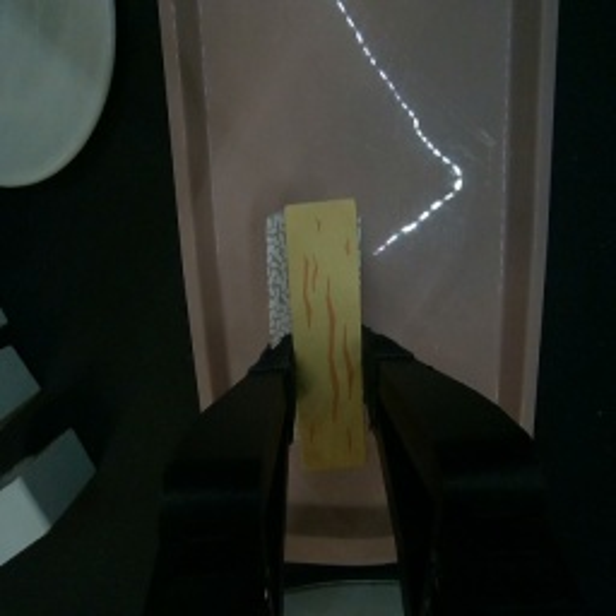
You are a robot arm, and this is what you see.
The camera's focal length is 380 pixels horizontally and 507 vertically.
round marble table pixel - not found
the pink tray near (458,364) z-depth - 7.4 inches
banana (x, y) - can't see any banana
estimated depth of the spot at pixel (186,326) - 7.5 inches
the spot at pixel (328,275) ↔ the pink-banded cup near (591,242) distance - pink-banded cup not visible
